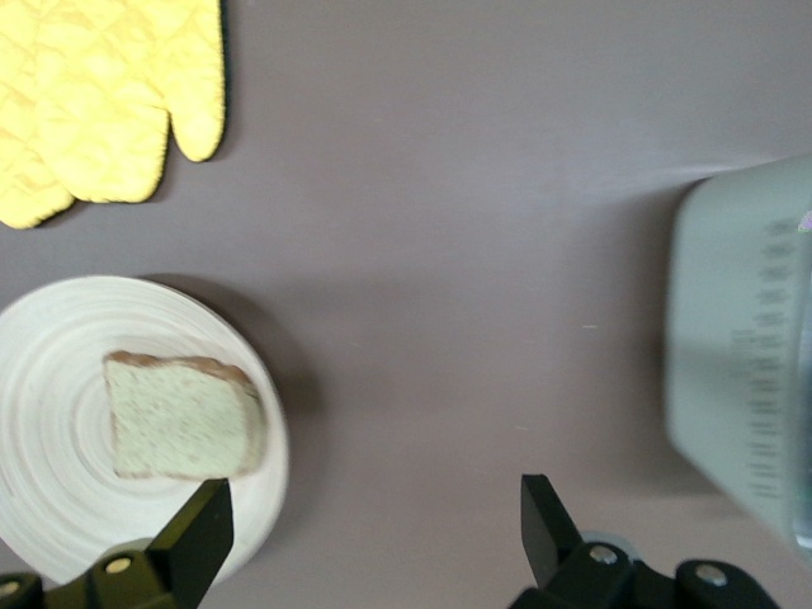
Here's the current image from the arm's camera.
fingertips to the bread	31cm
